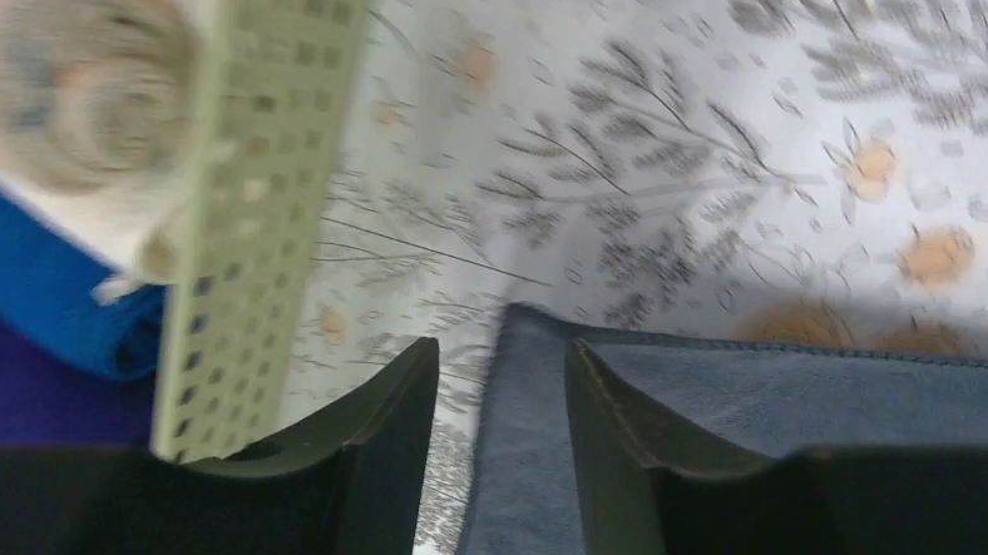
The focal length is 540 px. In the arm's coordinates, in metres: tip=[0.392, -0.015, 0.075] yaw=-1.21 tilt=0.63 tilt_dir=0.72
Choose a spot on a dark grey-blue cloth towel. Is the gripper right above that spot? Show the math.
Dark grey-blue cloth towel: at (783, 397)
Where the gripper would land: (547, 281)
Gap right in the image: about 0.092 m
Gap up in the image: about -0.040 m
Image right, in the arm's axes = (cos(yaw), sin(yaw)) = (cos(-1.21), sin(-1.21)) = (0.353, -0.936)
Image up, in the arm's axes = (-sin(yaw), cos(yaw)) = (0.936, 0.353)
Move = gap right * image right + gap up * image up = 0.092 * (0.353, -0.936) + (-0.040) * (0.936, 0.353) = (-0.005, -0.100) m
New position = tip + move = (0.392, -0.015) + (-0.005, -0.100) = (0.387, -0.115) m
Length of the move = sqrt((-0.005)^2 + (-0.100)^2) = 0.100 m
Lined up (within 0.02 m)? 0.100 >= 0.02, so no
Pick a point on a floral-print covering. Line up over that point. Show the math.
Floral-print covering: at (697, 155)
Where the gripper would land: (547, 281)
Gap right in the image: about 0.052 m
Gap up in the image: about 0.050 m
Image right, in the arm's axes = (cos(yaw), sin(yaw)) = (cos(-1.21), sin(-1.21)) = (0.353, -0.936)
Image up, in the arm's axes = (-sin(yaw), cos(yaw)) = (0.936, 0.353)
Move = gap right * image right + gap up * image up = 0.052 * (0.353, -0.936) + 0.050 * (0.936, 0.353) = (0.065, -0.031) m
New position = tip + move = (0.392, -0.015) + (0.065, -0.031) = (0.457, -0.046) m
Length of the move = sqrt(0.065^2 + (-0.031)^2) = 0.072 m
Lined up before the move (within 0.02 m)? 0.072 >= 0.02, so no
